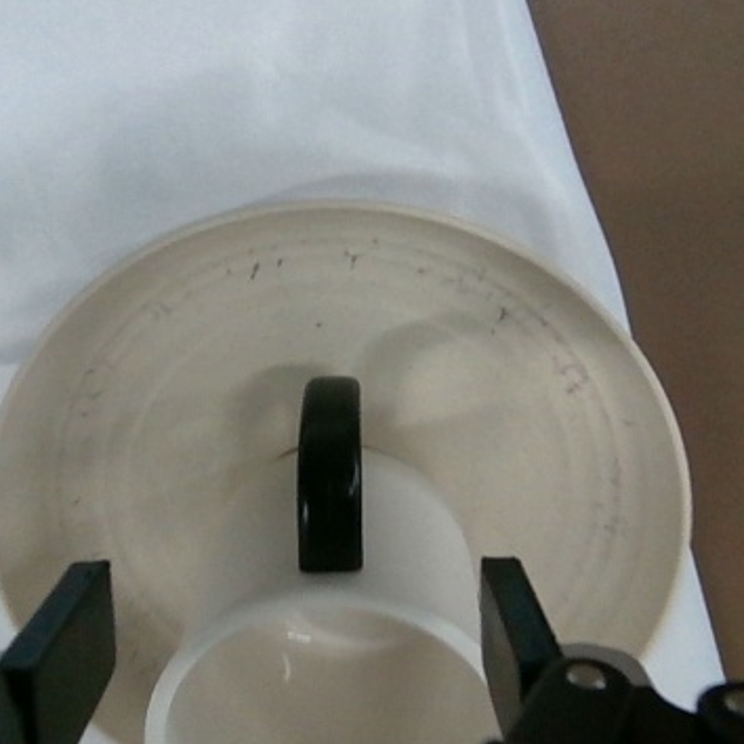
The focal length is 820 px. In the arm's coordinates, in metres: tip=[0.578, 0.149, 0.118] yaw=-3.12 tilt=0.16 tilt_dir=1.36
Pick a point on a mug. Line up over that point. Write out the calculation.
Mug: pixel (324, 698)
Spot straight below the gripper: (312, 477)
Gap right in the image ≈ -0.002 m
Gap up in the image ≈ -0.113 m
Image right, in the arm's axes = (cos(yaw), sin(yaw)) = (cos(-3.12), sin(-3.12)) = (-1.000, -0.022)
Image up, in the arm's axes = (-sin(yaw), cos(yaw)) = (0.022, -1.000)
Move = gap right * image right + gap up * image up = -0.002 * (-1.000, -0.022) + (-0.113) * (0.022, -1.000) = (0.000, 0.113) m
Target = tip + move = (0.578, 0.149) + (0.000, 0.113) = (0.578, 0.262) m
Distance to move = sqrt(0.000^2 + 0.113^2) = 0.113 m
Lined up before the move (within 0.02 m)? 0.113 >= 0.02, so no
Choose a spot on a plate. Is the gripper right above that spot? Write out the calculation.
Plate: pixel (513, 333)
Spot straight below the gripper: (312, 477)
Gap right in the image ≈ 0.060 m
Gap up in the image ≈ 0.019 m
Image right, in the arm's axes = (cos(yaw), sin(yaw)) = (cos(-3.12), sin(-3.12)) = (-1.000, -0.022)
Image up, in the arm's axes = (-sin(yaw), cos(yaw)) = (0.022, -1.000)
Move = gap right * image right + gap up * image up = 0.060 * (-1.000, -0.022) + 0.019 * (0.022, -1.000) = (-0.060, -0.020) m
Target = tip + move = (0.578, 0.149) + (-0.060, -0.020) = (0.518, 0.129) m
Distance to move = sqrt((-0.060)^2 + (-0.020)^2) = 0.063 m
Lined up (within 0.02 m)? 0.063 >= 0.02, so no
